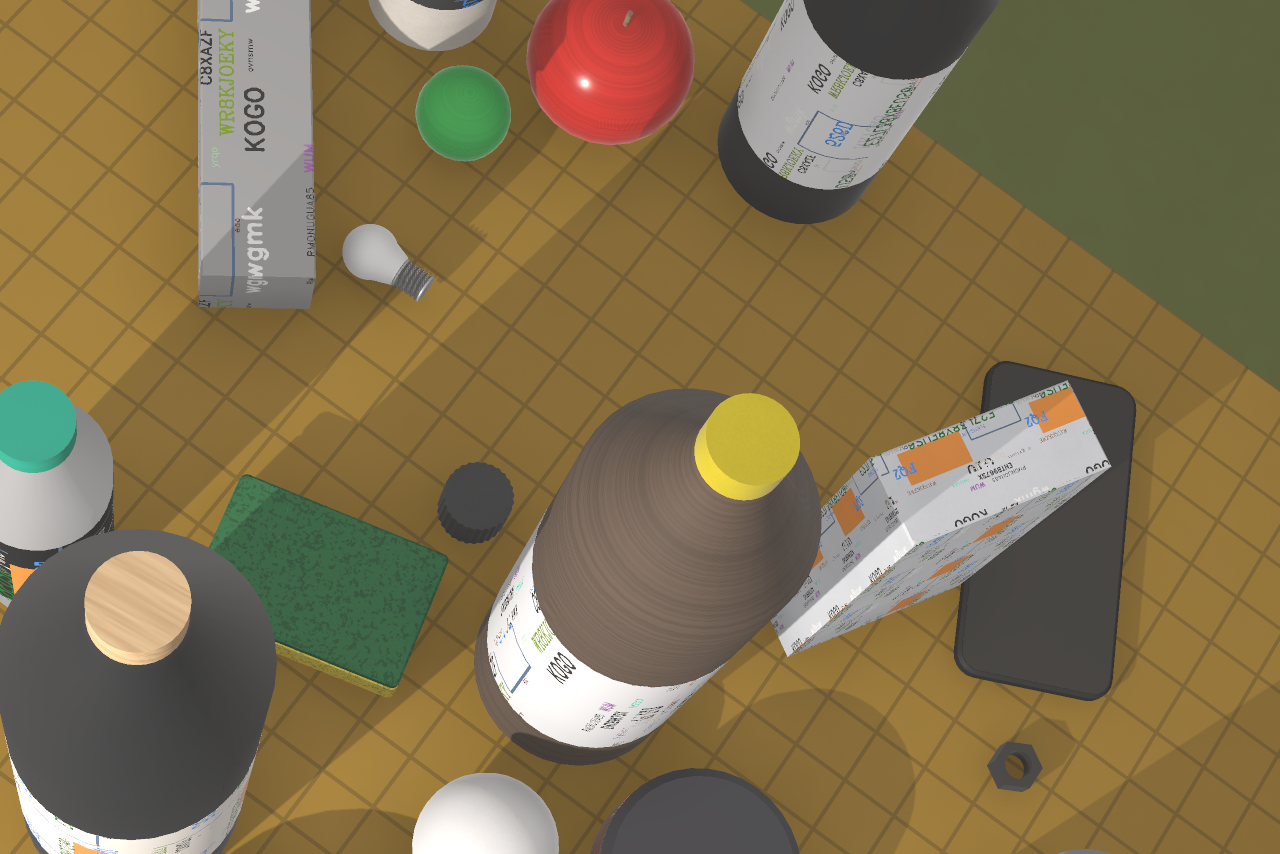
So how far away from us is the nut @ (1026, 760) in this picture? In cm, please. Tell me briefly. Looks like 105.1 cm.
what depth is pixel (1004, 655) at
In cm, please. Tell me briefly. Roughly 106.1 cm.
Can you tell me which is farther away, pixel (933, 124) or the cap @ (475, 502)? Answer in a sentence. Pixel (933, 124), it's more distant.
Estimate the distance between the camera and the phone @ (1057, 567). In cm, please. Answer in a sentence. The phone @ (1057, 567) sits about 108.0 cm away.
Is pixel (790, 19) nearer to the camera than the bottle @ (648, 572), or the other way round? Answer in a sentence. I'd say the bottle @ (648, 572).
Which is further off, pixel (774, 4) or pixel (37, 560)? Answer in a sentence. Pixel (774, 4), it's more distant.
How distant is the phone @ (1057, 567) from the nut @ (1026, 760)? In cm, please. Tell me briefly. ~9.0 cm
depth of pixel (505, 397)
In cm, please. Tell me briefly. Looks like 106.1 cm.
